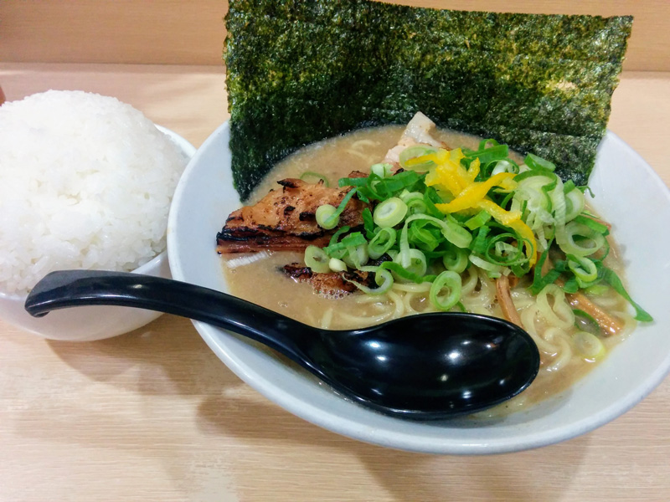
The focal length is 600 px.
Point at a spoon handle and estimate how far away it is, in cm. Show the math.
Position in the image: (166, 303)
Edges: (38, 283), (309, 328)
Span in pixels = √((309 - 38)² + (328 - 283)²) = 275 px
Actual span ≈ 9.0 cm
Distance = focal length · actual span / span in pixels = 600 · 9.0 / 275 = 19.6 cm
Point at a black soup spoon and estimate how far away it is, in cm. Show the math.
Position in the image: (339, 358)
Edges: (38, 283), (532, 379)
Span in pixels = √((532 - 38)² + (379 - 283)²) = 503 px
Actual span ≈ 16.6 cm
Distance = focal length · actual span / span in pixels = 600 · 16.6 / 503 = 19.8 cm
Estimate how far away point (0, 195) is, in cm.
23.4
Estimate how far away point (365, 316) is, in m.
0.24
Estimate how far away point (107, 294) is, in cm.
19.3
